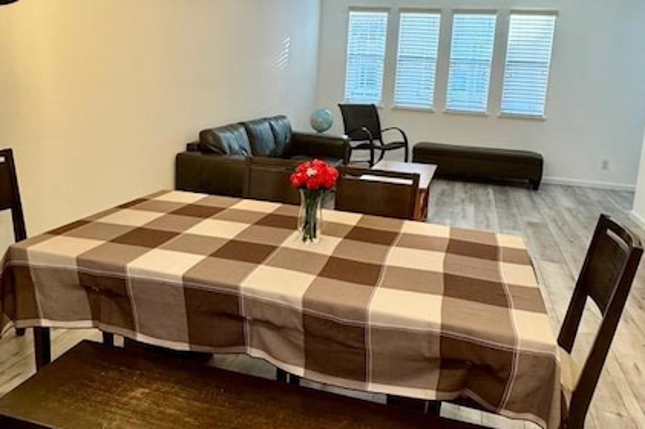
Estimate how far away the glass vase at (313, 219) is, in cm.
185.8
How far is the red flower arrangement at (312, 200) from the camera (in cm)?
176.8
